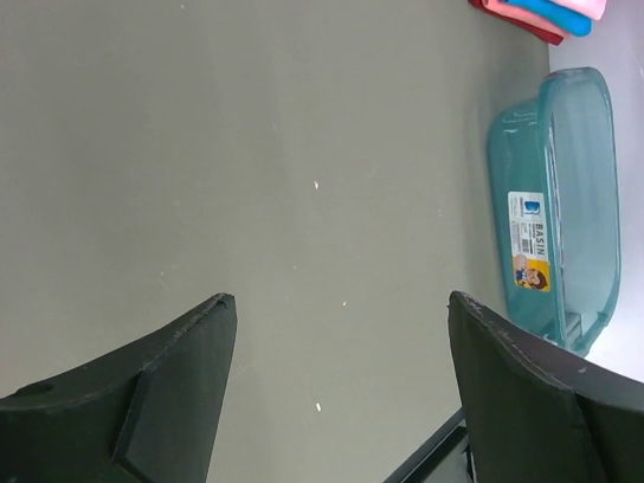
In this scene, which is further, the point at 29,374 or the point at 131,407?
the point at 29,374

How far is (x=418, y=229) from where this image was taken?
478mm

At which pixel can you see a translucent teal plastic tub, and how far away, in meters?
(580,197), 0.715 meters

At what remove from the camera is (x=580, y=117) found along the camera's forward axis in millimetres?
668

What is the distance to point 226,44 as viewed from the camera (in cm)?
32.0

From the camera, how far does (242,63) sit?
1.078 feet

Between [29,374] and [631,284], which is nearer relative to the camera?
[29,374]

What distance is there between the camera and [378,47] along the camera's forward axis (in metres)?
0.426

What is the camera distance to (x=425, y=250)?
48.8cm

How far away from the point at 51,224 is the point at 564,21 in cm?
64.4

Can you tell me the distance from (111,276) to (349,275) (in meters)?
0.201

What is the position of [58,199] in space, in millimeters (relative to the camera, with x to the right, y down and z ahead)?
(-143, -23, 255)

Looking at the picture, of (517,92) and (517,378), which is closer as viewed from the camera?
(517,378)

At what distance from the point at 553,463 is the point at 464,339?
5.6 cm

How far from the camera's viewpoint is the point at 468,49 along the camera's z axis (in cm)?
53.2

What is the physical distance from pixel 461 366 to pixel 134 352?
88 mm

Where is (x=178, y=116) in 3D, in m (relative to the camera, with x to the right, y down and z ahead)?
(-0.092, -0.080, 0.299)

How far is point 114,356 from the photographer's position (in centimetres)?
9.5
